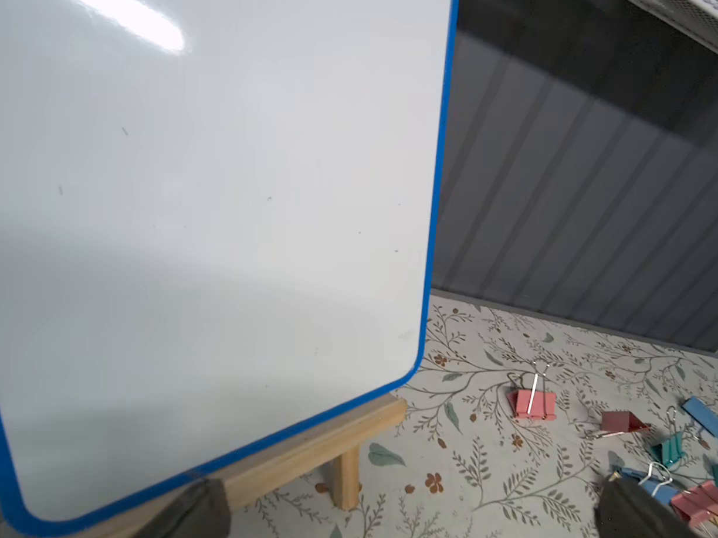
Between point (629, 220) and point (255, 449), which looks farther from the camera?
point (629, 220)

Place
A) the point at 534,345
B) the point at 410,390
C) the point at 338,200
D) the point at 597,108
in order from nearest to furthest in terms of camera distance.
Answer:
the point at 338,200 → the point at 410,390 → the point at 597,108 → the point at 534,345

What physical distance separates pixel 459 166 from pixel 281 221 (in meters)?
0.322

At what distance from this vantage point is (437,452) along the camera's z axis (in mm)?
338

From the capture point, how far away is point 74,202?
0.147 meters

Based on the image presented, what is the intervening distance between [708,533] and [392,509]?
33.0 cm

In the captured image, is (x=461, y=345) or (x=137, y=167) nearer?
(x=137, y=167)

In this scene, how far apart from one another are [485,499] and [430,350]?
0.496 ft

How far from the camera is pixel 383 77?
0.204m

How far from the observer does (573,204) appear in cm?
48.7

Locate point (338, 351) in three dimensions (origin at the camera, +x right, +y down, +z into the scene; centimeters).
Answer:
(-1.0, 4.5, 23.2)

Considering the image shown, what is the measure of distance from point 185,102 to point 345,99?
0.072 meters

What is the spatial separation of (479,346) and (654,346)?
35.1cm

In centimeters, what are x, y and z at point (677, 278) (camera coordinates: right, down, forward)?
(50.3, 1.4, 56.4)

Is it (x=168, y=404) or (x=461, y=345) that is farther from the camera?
(x=461, y=345)

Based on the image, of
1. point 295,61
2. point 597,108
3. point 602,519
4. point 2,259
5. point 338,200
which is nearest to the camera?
point 602,519

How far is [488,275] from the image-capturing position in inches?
21.73

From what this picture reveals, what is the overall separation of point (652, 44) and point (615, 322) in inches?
15.87

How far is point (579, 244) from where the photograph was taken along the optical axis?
0.523m

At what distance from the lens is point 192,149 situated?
0.535 feet

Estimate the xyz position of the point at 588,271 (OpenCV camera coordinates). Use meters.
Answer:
(0.343, 0.004, 0.552)

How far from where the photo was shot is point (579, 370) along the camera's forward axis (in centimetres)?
47.8

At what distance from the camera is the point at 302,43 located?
177mm
